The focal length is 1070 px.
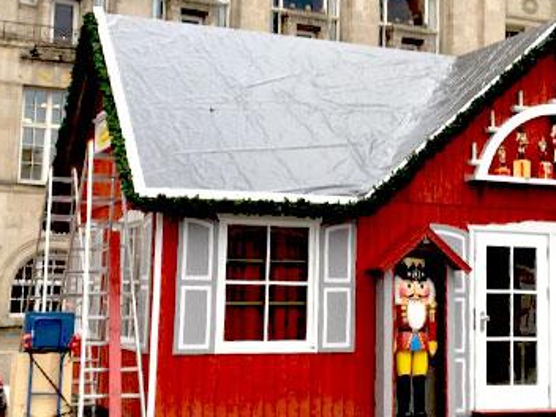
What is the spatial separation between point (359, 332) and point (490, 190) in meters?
2.73

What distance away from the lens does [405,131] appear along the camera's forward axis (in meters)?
14.9

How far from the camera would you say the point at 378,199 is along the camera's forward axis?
13560mm

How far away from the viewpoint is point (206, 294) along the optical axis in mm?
13066

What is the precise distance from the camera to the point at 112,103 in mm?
13649

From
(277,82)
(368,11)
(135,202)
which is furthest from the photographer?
(368,11)

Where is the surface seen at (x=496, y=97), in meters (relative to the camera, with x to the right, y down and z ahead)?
(2.99, -1.52, 14.37)

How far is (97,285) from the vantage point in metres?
15.5

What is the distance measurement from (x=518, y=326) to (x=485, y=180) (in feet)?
6.76

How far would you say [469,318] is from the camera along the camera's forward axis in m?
14.1

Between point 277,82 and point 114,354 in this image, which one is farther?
point 277,82

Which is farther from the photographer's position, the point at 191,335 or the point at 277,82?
the point at 277,82

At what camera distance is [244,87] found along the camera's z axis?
49.1 feet

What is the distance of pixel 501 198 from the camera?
573 inches

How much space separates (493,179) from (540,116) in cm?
133

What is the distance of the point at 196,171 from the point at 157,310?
1.74 m

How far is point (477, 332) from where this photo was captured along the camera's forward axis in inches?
556

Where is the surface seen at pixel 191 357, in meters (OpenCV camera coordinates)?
(-1.02, 1.79, 12.94)

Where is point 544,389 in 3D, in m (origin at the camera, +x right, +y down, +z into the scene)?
(3.64, 2.48, 14.40)

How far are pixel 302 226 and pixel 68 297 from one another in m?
3.76

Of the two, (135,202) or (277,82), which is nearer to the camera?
(135,202)

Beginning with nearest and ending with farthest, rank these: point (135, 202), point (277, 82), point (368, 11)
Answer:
point (135, 202)
point (277, 82)
point (368, 11)

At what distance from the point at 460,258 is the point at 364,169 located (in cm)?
172
